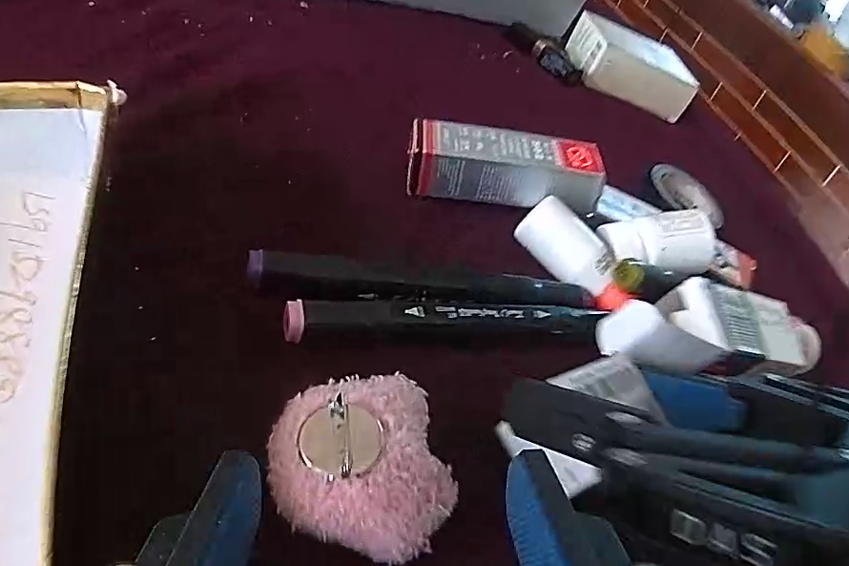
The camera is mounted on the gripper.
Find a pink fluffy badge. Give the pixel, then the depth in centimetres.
(366, 485), 15.1 centimetres
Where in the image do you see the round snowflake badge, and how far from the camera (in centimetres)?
not visible
